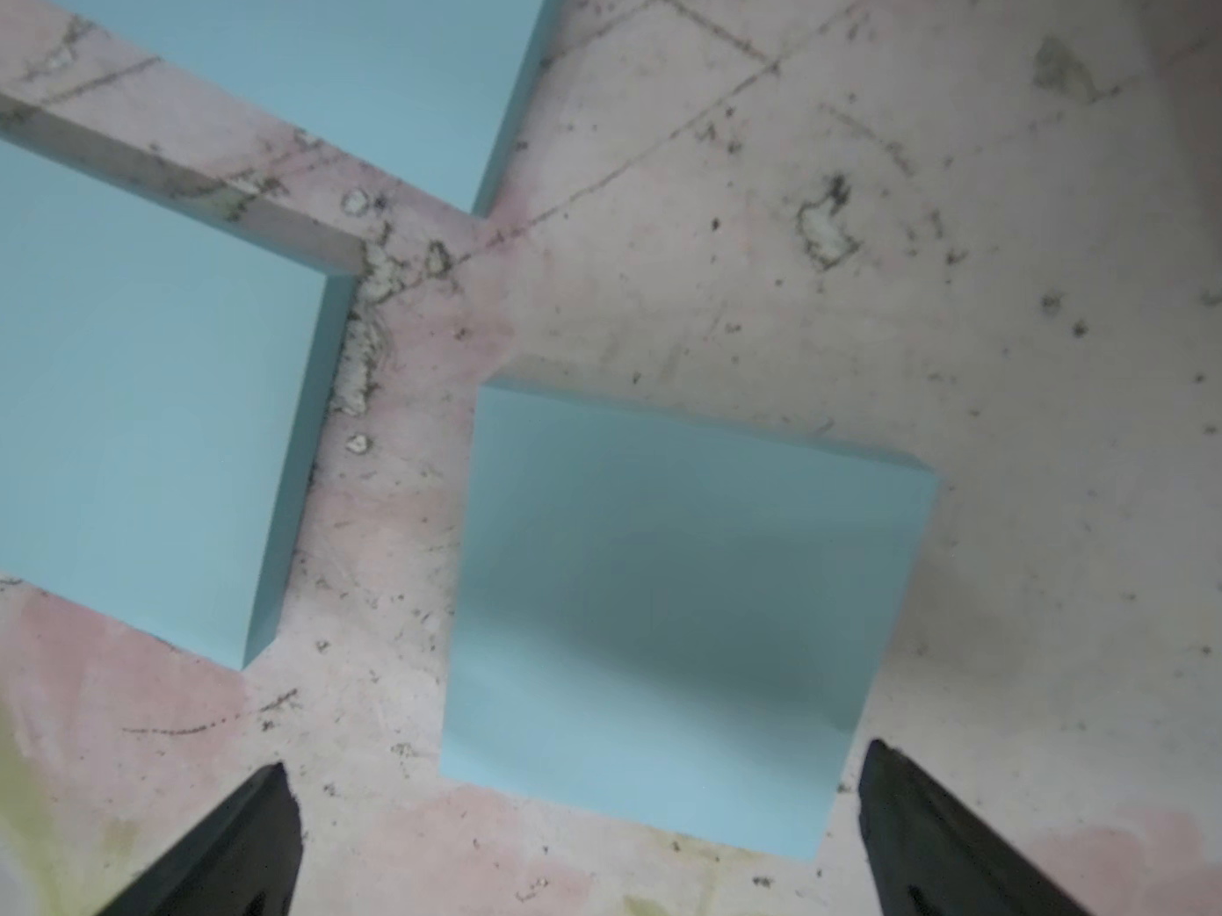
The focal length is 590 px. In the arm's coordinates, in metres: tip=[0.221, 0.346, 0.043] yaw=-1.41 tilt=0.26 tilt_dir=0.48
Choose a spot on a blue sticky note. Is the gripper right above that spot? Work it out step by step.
Blue sticky note: at (685, 562)
Spot straight below the gripper: (587, 708)
Error right in the image ≈ 0.018 m
Error up in the image ≈ 0.030 m
Image right, in the arm's axes = (cos(yaw), sin(yaw)) = (cos(-1.41), sin(-1.41)) = (0.160, -0.987)
Image up, in the arm's axes = (-sin(yaw), cos(yaw)) = (0.987, 0.160)
Move = error right × image right + error up × image up = 0.018 × (0.160, -0.987) + 0.030 × (0.987, 0.160) = (0.032, -0.013) m
New position = tip + move = (0.221, 0.346) + (0.032, -0.013) = (0.253, 0.333) m
Distance to move = √(0.032² + (-0.013)²) = 0.035 m
Lined up (within 0.02 m)? 0.035 ≥ 0.02, so no
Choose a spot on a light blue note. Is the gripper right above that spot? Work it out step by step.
Light blue note: at (386, 42)
Spot straight below the gripper: (587, 708)
Error right in the image ≈ -0.030 m
Error up in the image ≈ 0.107 m
Image right, in the arm's axes = (cos(yaw), sin(yaw)) = (cos(-1.41), sin(-1.41)) = (0.160, -0.987)
Image up, in the arm's axes = (-sin(yaw), cos(yaw)) = (0.987, 0.160)
Move = error right × image right + error up × image up = -0.030 × (0.160, -0.987) + 0.107 × (0.987, 0.160) = (0.101, 0.047) m
New position = tip + move = (0.221, 0.346) + (0.101, 0.047) = (0.322, 0.393) m
Distance to move = √(0.101² + 0.047²) = 0.111 m
Lined up (within 0.02 m)? 0.111 ≥ 0.02, so no
